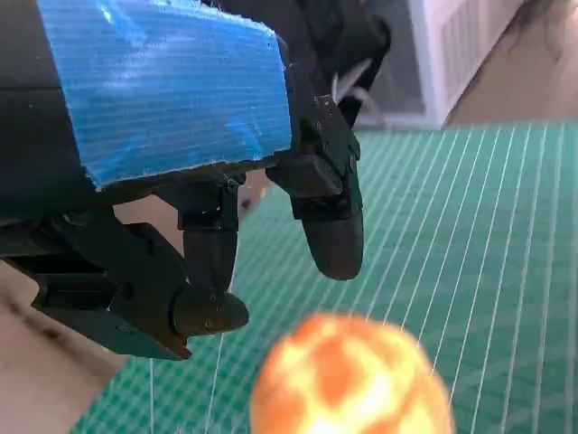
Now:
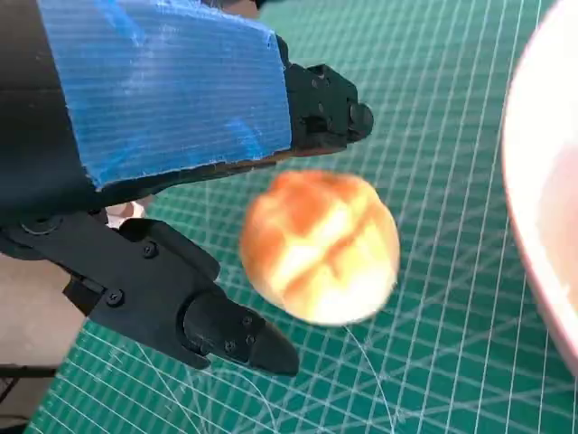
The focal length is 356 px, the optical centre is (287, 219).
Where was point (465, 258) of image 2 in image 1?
out of view
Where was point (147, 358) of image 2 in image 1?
out of view
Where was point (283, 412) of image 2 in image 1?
out of view
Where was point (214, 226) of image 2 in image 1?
[226, 358]
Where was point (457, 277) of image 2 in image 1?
out of view
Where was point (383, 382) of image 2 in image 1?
out of view
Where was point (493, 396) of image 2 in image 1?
out of view
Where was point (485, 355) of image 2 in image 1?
out of view
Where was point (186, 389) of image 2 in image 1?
out of view
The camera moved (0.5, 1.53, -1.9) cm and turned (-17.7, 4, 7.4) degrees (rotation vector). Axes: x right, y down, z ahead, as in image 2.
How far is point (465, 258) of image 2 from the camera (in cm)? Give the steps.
In image 1: out of view, so can't triangulate
Depth ≈ 16.6 cm
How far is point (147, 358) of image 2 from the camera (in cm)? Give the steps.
In image 1: out of view, so can't triangulate
Depth ≈ 20.8 cm
